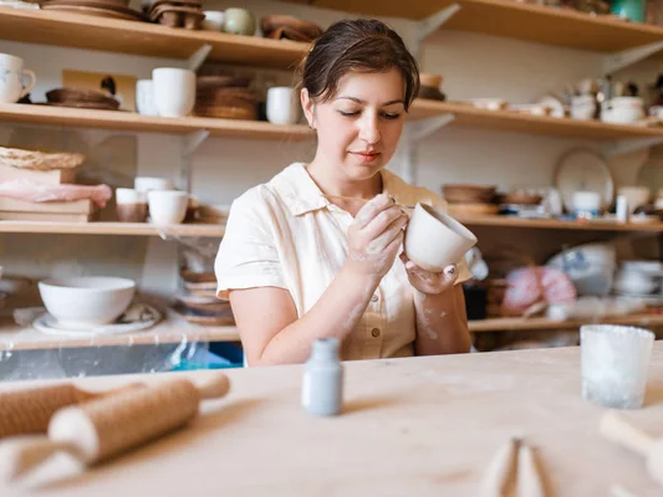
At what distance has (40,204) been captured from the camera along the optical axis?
1903 mm

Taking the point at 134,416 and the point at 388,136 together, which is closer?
the point at 134,416

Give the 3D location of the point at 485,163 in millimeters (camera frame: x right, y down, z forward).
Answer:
(722, -399, 2858)

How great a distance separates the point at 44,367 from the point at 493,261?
180cm

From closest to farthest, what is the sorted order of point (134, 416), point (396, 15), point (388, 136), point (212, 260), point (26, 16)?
point (134, 416) < point (388, 136) < point (26, 16) < point (212, 260) < point (396, 15)

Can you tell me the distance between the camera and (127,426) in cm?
54

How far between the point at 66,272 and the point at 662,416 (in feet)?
6.62

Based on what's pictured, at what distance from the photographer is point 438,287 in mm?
1124

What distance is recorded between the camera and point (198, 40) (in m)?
2.02

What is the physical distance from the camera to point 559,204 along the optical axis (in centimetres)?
273

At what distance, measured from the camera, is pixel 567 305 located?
8.18 feet

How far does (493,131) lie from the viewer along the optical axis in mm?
2860

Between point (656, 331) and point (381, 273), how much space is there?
2.43 m

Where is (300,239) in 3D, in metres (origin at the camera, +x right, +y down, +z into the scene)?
(-0.07, -0.02, 1.30)

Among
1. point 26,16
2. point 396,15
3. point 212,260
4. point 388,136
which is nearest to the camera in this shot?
point 388,136

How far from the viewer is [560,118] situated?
2519 mm

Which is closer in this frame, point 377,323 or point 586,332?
point 586,332

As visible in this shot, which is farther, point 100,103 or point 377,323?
point 100,103

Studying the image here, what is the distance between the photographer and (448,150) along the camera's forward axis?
278 centimetres

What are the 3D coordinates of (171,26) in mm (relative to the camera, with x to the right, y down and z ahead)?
(-513, -710, 1970)

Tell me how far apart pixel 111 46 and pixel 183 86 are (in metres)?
0.40

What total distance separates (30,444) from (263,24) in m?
1.92

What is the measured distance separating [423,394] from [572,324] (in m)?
1.99
